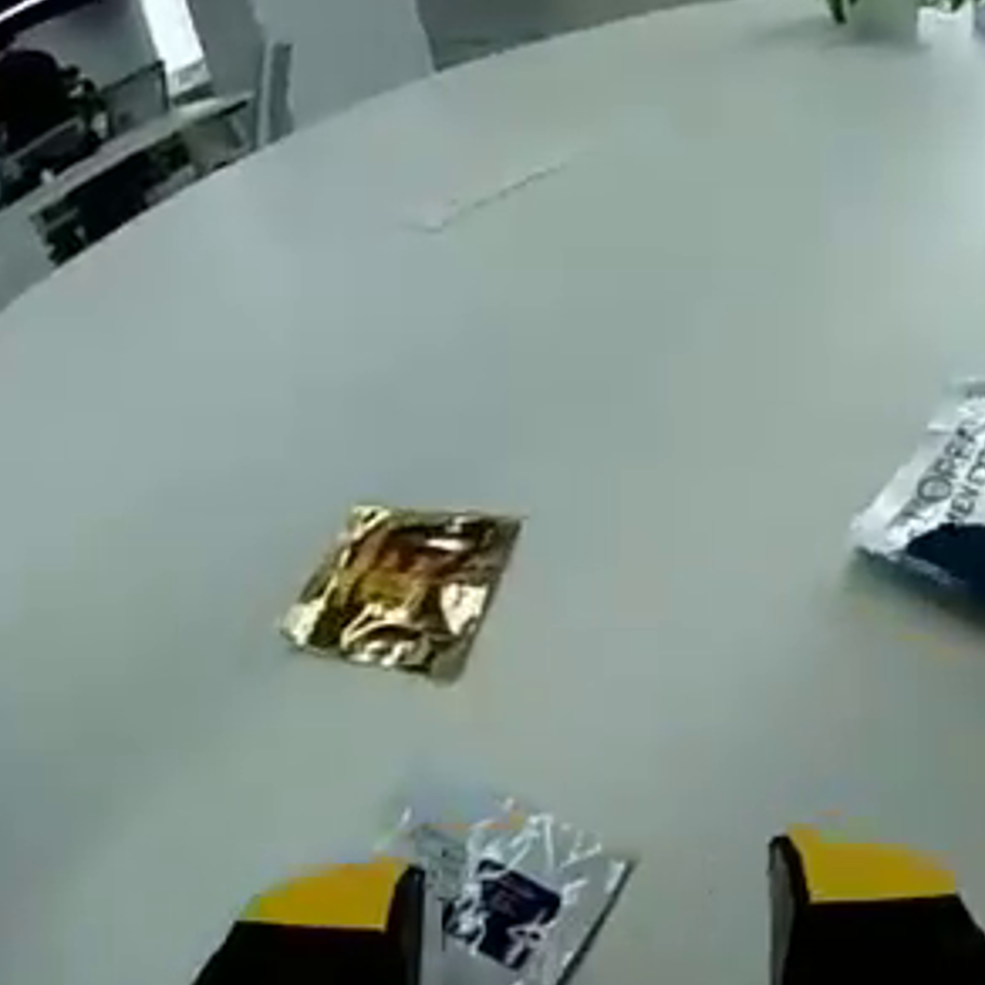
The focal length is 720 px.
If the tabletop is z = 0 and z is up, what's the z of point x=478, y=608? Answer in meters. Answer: 0.000 metres.
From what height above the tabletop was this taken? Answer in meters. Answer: 0.165 metres.
